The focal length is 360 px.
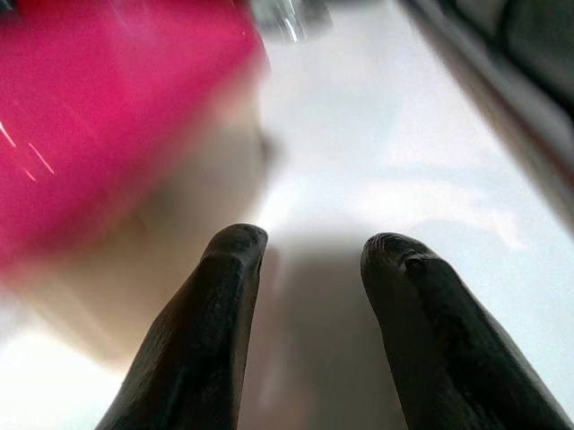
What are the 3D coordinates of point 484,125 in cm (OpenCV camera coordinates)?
(8.6, -3.7, 15.6)

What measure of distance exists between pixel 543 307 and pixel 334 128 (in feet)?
0.35

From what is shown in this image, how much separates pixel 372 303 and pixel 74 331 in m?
0.08

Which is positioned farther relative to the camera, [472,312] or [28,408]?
[28,408]

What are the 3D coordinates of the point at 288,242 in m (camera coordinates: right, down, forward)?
(0.001, 0.010, 0.121)

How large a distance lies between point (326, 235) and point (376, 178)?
3.6cm

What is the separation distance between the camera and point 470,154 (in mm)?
144

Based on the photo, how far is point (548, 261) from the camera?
10.7 cm

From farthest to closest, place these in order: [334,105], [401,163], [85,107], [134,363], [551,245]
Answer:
[334,105]
[401,163]
[551,245]
[85,107]
[134,363]

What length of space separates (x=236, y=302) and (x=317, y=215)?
69 millimetres

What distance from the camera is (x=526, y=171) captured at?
13.3cm

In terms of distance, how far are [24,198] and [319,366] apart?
7.3cm

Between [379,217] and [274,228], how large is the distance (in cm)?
3.7

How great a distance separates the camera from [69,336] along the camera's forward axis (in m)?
0.10

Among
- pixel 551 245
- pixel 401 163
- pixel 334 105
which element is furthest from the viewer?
pixel 334 105

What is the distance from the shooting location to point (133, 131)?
79 mm

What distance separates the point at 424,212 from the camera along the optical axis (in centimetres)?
12.5

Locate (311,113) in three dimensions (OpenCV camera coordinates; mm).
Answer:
(12, -48, 178)

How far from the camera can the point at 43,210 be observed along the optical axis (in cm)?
6.8

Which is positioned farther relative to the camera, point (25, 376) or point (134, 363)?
point (25, 376)

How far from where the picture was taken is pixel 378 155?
0.15 m

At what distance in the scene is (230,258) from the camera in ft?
0.24

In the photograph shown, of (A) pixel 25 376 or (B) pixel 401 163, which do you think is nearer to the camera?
(A) pixel 25 376
